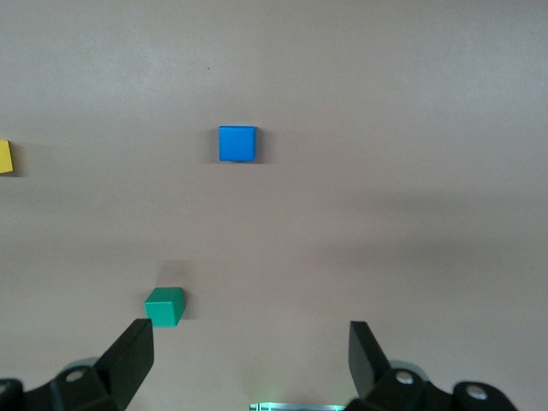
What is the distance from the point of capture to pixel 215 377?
64.6 cm

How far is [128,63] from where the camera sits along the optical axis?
19.84 inches

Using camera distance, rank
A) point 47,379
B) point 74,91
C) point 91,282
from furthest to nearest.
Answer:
point 47,379, point 91,282, point 74,91

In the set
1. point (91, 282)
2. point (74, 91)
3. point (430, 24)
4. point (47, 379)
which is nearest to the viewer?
point (430, 24)

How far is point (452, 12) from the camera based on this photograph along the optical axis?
0.473 m

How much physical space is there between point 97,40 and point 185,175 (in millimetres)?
236

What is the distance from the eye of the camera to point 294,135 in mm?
524

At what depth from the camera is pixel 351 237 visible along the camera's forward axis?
0.564m

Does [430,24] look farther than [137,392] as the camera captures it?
No

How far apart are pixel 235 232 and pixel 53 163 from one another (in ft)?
1.047

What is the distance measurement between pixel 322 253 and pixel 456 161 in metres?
0.261

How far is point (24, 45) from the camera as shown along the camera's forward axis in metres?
0.502

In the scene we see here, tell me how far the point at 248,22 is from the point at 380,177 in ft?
1.011

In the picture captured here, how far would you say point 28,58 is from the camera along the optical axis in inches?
19.94

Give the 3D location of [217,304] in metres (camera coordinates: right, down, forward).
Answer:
(-0.102, 0.179, 0.605)

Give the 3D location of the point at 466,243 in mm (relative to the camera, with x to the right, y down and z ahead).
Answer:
(327, 64, 560)

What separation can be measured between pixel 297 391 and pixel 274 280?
24.5 cm

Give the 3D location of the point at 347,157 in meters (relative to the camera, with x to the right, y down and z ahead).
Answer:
(0.117, -0.076, 0.531)

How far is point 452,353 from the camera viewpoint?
0.615m

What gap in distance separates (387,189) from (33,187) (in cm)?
58.8

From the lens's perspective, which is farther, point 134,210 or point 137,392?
point 137,392

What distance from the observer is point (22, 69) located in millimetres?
511

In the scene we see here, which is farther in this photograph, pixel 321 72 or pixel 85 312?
pixel 85 312
